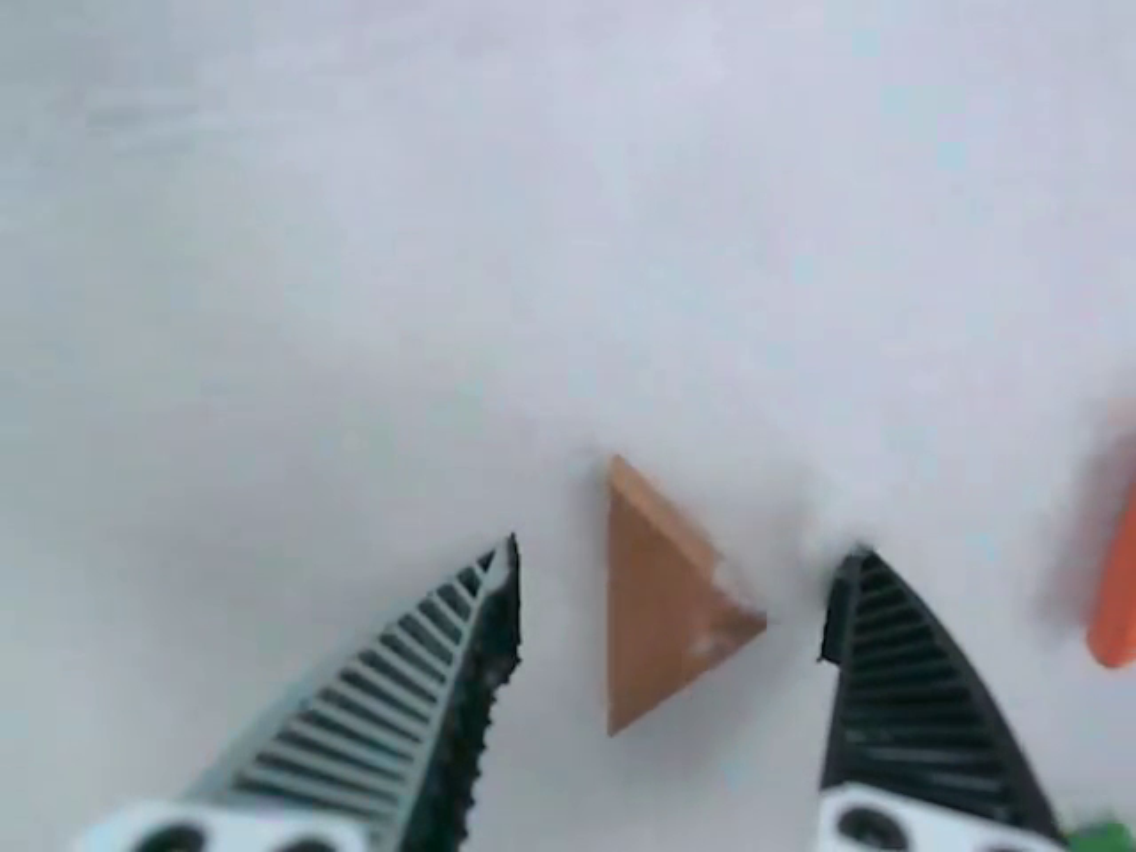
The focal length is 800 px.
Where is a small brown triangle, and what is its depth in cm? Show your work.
Position in the image: (666, 595)
Edge pixels: (608, 595), (748, 594)
Size in the image = sqrt((748 - 608)**2 + (595 - 594)**2) = 140 px
Physical size ~ 2.2 cm
Distance = focal length * physical size / size in the image = 800 * 2.2 / 140 = 12.6 cm
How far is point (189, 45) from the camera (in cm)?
11.8
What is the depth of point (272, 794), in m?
0.08
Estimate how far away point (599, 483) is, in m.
0.13
